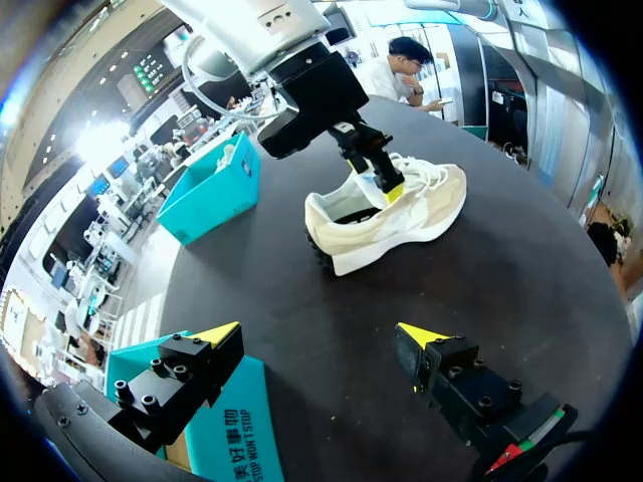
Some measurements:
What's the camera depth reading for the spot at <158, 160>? ~178 inches.
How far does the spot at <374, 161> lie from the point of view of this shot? ~9 inches.
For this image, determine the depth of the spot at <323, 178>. ~20 inches.
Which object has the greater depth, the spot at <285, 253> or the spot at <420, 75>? The spot at <420, 75>.
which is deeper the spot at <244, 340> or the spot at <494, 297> The spot at <244, 340>.
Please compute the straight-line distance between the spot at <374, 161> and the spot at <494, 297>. ~9 inches.
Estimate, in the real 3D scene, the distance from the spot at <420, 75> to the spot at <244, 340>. ~109 inches.
